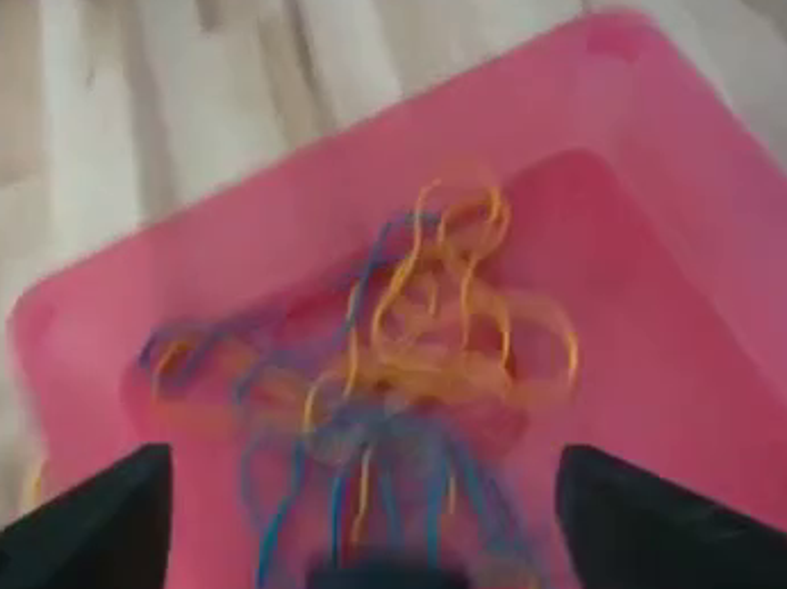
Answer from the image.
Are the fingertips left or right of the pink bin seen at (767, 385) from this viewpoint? left
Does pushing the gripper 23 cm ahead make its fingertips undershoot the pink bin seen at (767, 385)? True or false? false
